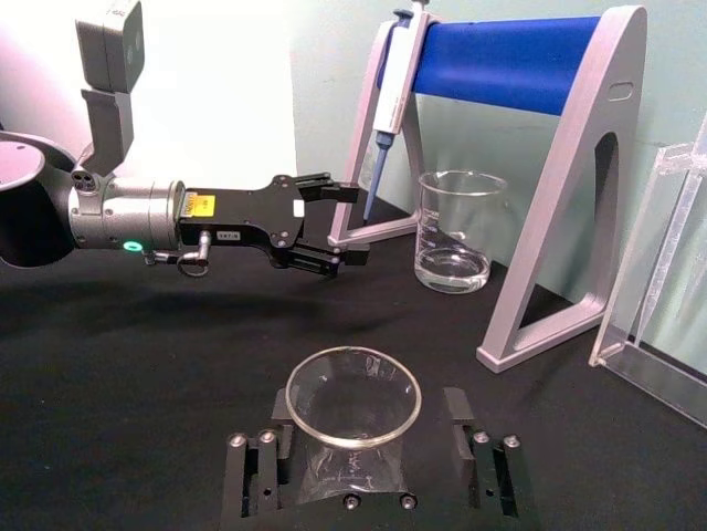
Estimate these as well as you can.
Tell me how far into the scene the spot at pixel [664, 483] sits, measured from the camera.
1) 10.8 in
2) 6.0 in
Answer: 1
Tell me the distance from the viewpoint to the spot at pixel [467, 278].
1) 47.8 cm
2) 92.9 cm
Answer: 1
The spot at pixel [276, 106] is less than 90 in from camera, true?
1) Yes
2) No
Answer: 1
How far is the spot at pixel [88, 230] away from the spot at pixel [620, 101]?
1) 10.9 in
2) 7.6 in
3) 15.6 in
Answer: 3
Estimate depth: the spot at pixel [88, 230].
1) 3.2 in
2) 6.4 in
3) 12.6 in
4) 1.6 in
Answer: 3
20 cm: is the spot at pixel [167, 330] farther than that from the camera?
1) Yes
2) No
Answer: 1
